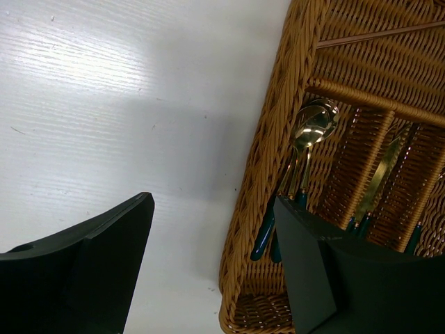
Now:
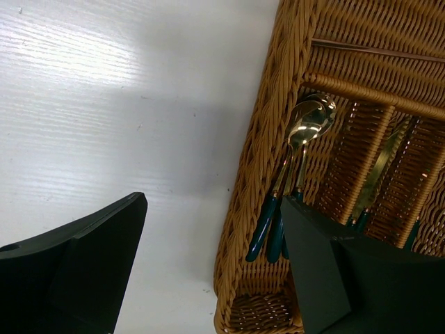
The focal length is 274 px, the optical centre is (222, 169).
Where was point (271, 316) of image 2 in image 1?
[274, 316]
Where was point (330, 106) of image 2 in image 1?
[334, 110]
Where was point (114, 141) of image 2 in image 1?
[129, 139]
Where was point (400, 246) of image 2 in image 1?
[401, 250]
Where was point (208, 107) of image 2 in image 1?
[218, 110]
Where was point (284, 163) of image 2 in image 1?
[289, 165]
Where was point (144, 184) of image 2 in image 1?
[156, 181]
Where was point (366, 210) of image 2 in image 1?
[369, 214]
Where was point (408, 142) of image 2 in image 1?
[409, 148]
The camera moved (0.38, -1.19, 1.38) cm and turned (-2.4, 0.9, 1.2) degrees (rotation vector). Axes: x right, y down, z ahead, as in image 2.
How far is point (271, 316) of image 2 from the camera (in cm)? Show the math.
In image 1: (274, 316)
Lens distortion: small
Corrected for the turn = (274, 316) rotated by (2.4, -0.9, -1.2) degrees = (271, 300)
Shift in y = 300 - 316 = -16 px
Pixels from centre = 300 - 169 = 131 px
Depth = (focal length × move down - pixels from centre × move ahead) / shift = (274 × (-1.19) - 131 × 1.38) / (-16) = (-326.06 - 180.78) / (-16) = -506.84 / (-16) = 31.7 cm
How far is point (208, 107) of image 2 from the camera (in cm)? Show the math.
In image 1: (218, 110)
Lens distortion: small
Corrected for the turn = (218, 110) rotated by (2.4, -0.9, -1.2) degrees = (212, 98)
Shift in y = 98 - 107 = -9 px, too small to triangulate
Depth ≈ 25.1 cm
